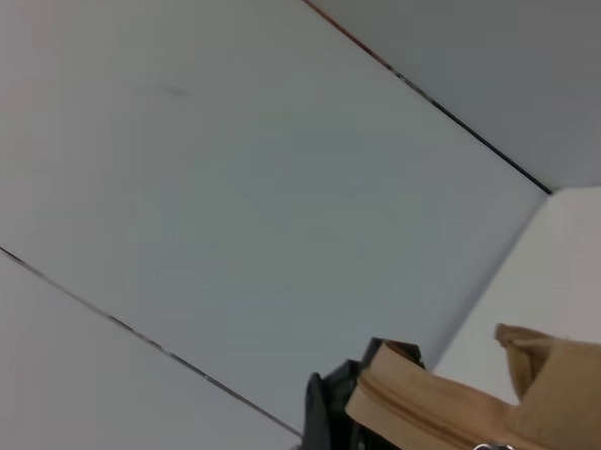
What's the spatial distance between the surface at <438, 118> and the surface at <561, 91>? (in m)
0.172 meters
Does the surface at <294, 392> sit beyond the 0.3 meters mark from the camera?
Yes
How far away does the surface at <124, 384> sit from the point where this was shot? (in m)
0.666 meters
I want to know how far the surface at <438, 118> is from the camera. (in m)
0.724 meters
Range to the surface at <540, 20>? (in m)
0.509 meters
